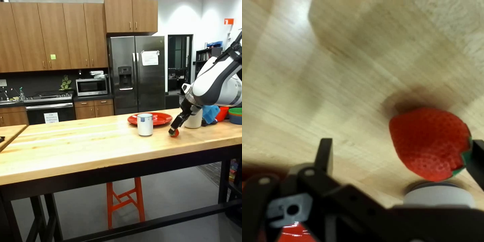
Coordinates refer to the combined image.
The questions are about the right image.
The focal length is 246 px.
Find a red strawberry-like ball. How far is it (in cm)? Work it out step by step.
Location: (430, 145)
Endpoints: (420, 107), (446, 179)
Size in pixels = √((446 - 420)² + (179 - 107)²) = 77 px
Actual size ≈ 4.5 cm
Distance from the camera = focal length × actual size / size in pixels = 246 × 4.5 / 77 = 14.4 cm
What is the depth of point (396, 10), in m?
0.111
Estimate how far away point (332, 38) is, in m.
0.124
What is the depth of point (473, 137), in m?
0.183
